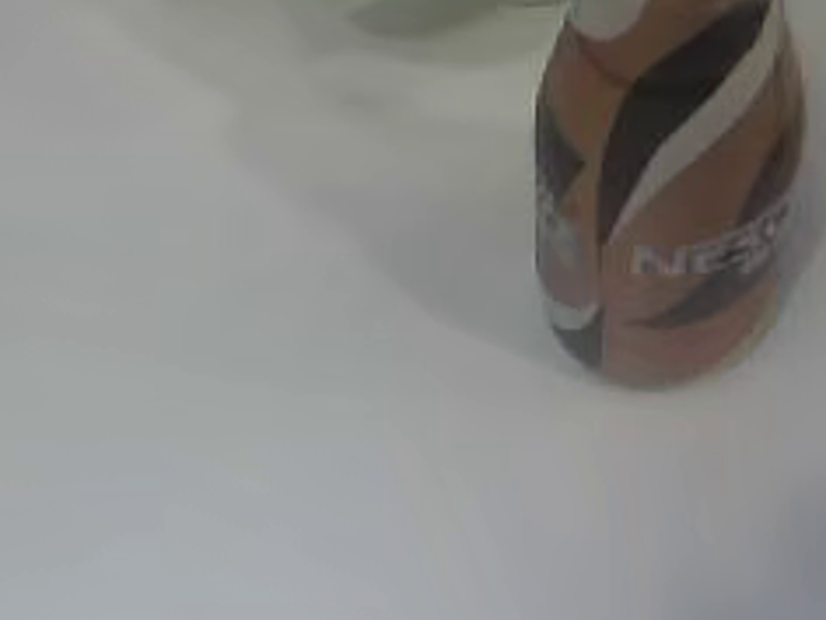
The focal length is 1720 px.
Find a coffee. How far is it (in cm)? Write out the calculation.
Position in the image: (673, 148)
Edge pixels: (540, 78), (799, 78)
Apparent span = 799 - 540 = 259 px
Actual span ≈ 5.0 cm
Distance = focal length * actual span / apparent span = 1720 * 5.0 / 259 = 33.2 cm
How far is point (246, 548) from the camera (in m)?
0.418
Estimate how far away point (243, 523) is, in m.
0.421
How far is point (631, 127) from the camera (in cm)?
33.2
